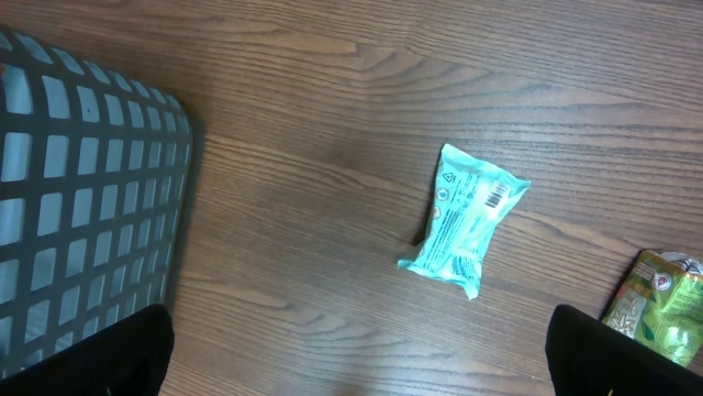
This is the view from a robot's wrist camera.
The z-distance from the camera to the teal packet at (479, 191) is 32.7 cm.
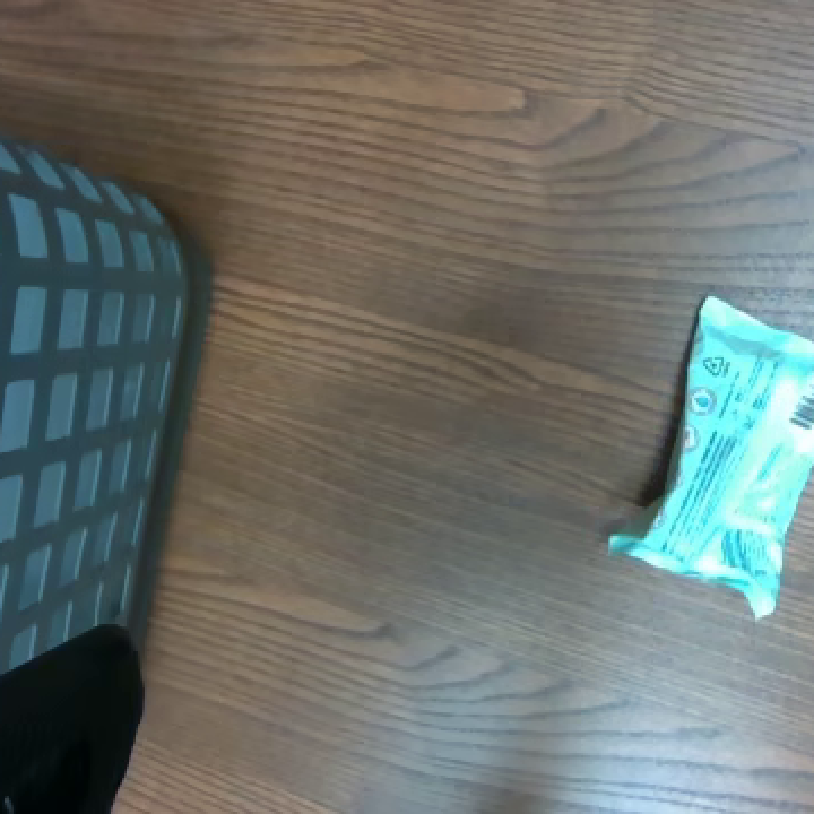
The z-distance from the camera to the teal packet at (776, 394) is 32.6 cm.
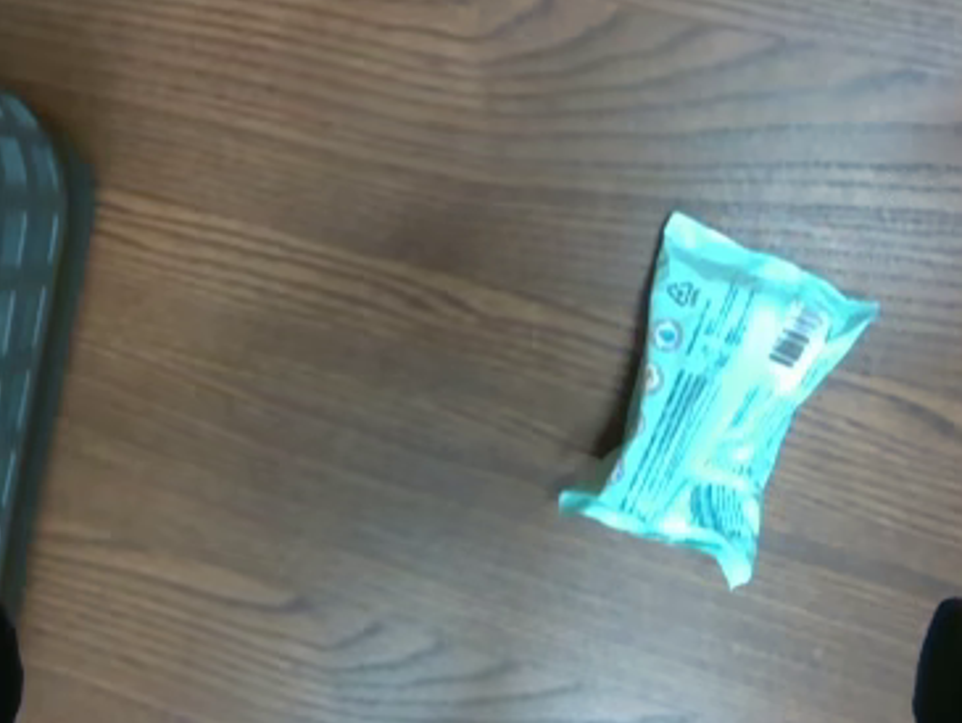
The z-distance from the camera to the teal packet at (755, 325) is 32.7 cm.
